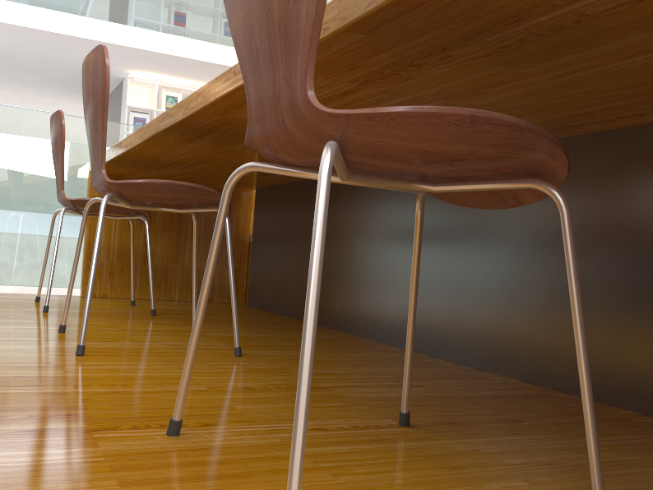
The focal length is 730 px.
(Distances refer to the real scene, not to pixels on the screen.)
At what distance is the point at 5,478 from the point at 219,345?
1178 millimetres

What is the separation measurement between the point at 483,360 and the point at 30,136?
90.9 inches

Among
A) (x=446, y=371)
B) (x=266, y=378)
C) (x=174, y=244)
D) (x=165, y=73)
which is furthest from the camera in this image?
(x=165, y=73)

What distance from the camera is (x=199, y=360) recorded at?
65.0 inches

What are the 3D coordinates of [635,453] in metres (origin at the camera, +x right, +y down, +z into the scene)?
(0.45, 0.30, 1.04)

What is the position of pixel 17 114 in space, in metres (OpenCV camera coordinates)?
(-1.32, -0.56, 3.19)

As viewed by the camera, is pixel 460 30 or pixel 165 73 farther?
pixel 165 73

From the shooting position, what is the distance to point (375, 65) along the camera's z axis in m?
1.15

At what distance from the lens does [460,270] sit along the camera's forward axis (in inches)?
75.5

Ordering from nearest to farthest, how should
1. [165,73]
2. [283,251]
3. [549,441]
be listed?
[549,441] → [283,251] → [165,73]

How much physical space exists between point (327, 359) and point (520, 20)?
110 cm

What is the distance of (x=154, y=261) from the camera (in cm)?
340

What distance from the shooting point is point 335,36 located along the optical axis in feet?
3.33

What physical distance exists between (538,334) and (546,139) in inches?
38.2

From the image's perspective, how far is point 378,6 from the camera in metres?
0.89

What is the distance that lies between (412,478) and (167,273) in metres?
2.72

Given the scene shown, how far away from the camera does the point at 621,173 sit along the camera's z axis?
1.45 metres

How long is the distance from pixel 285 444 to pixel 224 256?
8.60 ft

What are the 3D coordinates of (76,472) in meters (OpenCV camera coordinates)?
(-0.27, 0.25, 0.79)

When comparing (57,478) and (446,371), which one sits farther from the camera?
(446,371)

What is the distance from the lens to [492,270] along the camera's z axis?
180cm

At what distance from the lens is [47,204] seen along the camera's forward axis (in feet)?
10.7
